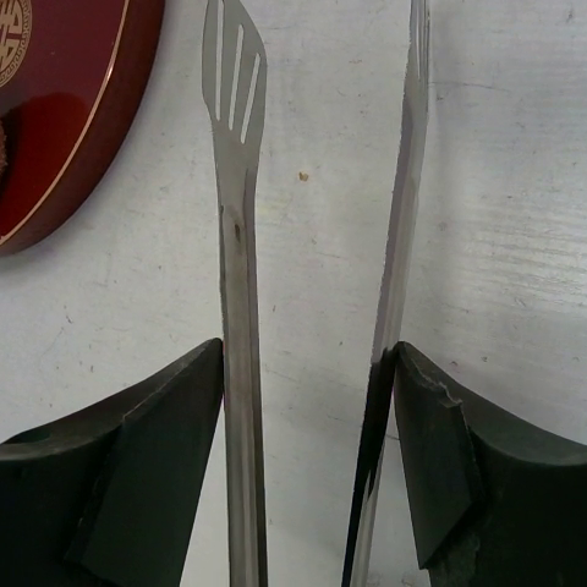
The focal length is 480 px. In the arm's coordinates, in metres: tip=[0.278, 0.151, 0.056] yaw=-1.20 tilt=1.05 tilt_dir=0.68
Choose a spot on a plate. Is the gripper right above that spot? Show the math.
Plate: at (65, 64)
Where the gripper would land: (363, 352)
Error right in the image ≈ -0.181 m
Error up in the image ≈ 0.161 m
Image right, in the arm's axes = (cos(yaw), sin(yaw)) = (cos(-1.20), sin(-1.20)) = (0.362, -0.932)
Image up, in the arm's axes = (-sin(yaw), cos(yaw)) = (0.932, 0.362)
Move = error right · image right + error up · image up = -0.181 · (0.362, -0.932) + 0.161 · (0.932, 0.362) = (0.085, 0.227) m
Goal = tip + move = (0.278, 0.151) + (0.085, 0.227) = (0.363, 0.378) m
Length of the move = √(0.085² + 0.227²) = 0.242 m
Lined up (within 0.02 m)? 0.242 ≥ 0.02, so no
